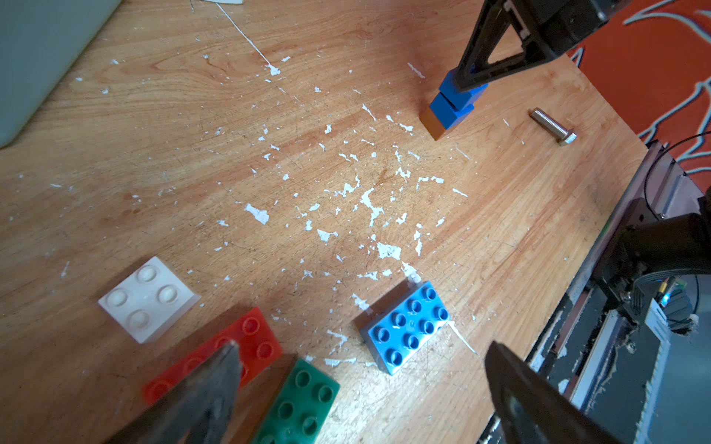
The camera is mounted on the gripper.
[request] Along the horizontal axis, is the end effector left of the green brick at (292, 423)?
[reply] No
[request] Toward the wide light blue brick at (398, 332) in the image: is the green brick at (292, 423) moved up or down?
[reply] Up
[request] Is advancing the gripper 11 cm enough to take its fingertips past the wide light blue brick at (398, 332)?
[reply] Yes
